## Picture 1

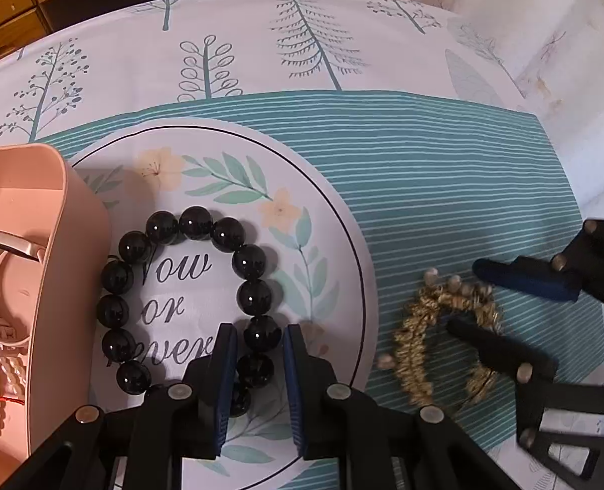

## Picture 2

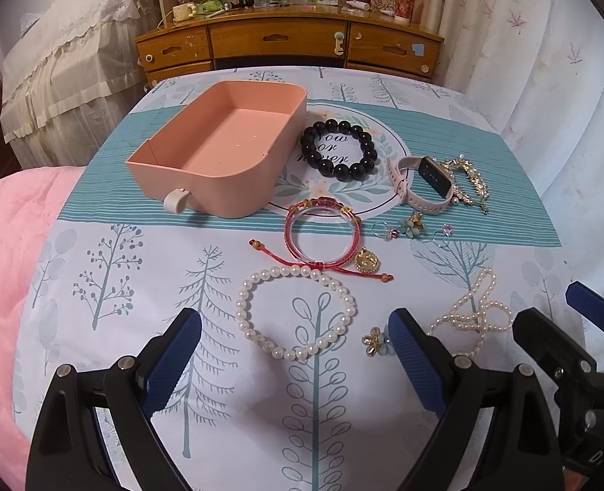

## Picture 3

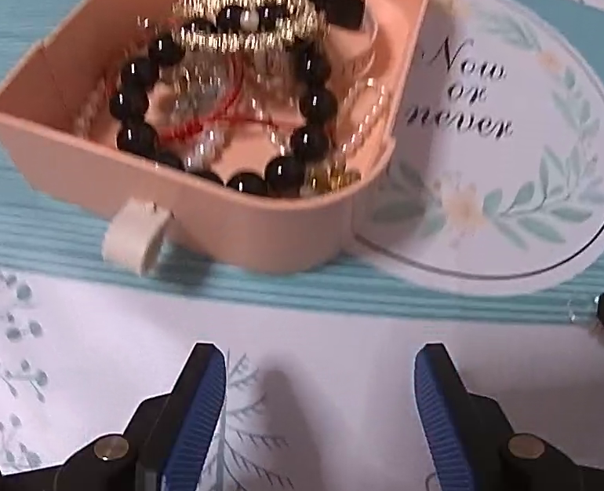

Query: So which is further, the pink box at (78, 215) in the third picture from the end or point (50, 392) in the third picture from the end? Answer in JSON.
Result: {"result": "pink box at (78, 215) in the third picture from the end"}
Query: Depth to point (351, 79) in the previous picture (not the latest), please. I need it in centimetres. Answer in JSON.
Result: {"result_cm": 36.4}
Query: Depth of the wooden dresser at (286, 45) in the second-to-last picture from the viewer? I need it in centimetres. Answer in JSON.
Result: {"result_cm": 67.2}
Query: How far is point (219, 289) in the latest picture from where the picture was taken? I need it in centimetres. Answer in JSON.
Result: {"result_cm": 16.5}
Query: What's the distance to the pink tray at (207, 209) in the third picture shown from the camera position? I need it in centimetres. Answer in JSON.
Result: {"result_cm": 13.4}
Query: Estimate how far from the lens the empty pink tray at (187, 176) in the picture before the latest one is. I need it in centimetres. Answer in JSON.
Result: {"result_cm": 17.2}
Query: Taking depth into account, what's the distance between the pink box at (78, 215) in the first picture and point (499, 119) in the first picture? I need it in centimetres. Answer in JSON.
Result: {"result_cm": 28.9}
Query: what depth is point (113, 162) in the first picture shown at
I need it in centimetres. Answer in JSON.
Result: {"result_cm": 14.1}
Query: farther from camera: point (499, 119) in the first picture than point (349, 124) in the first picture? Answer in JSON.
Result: {"result": true}
